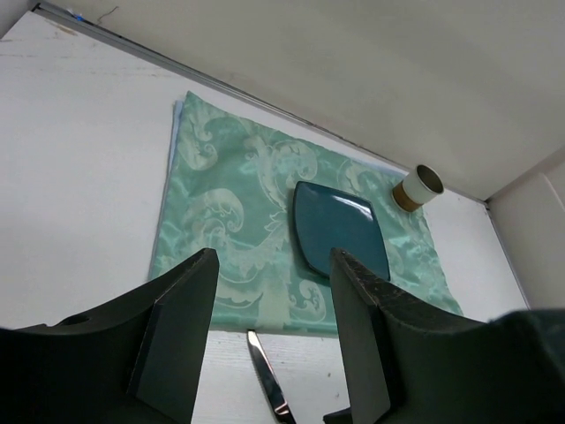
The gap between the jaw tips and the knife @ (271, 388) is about 32.2 centimeters.
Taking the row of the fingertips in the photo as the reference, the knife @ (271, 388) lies below it.
